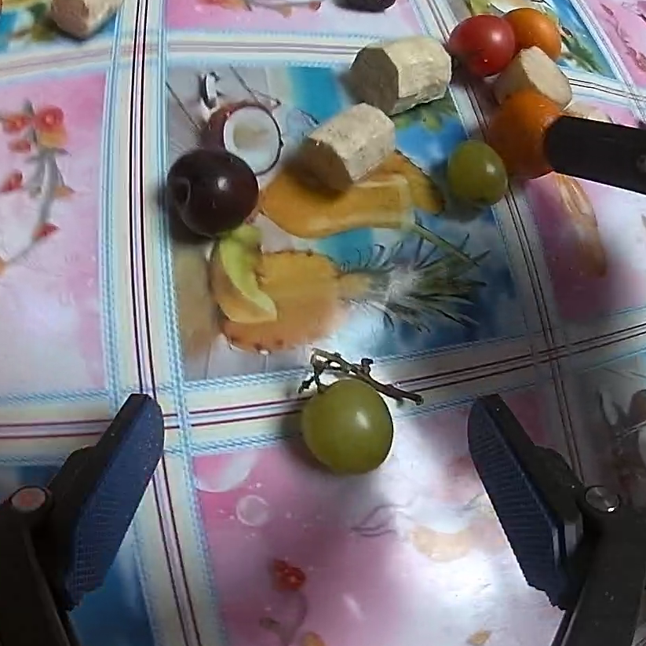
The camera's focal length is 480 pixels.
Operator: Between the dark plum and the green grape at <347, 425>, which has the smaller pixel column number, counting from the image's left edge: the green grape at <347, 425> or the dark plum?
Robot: the dark plum
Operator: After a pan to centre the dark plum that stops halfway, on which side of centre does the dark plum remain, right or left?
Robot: left
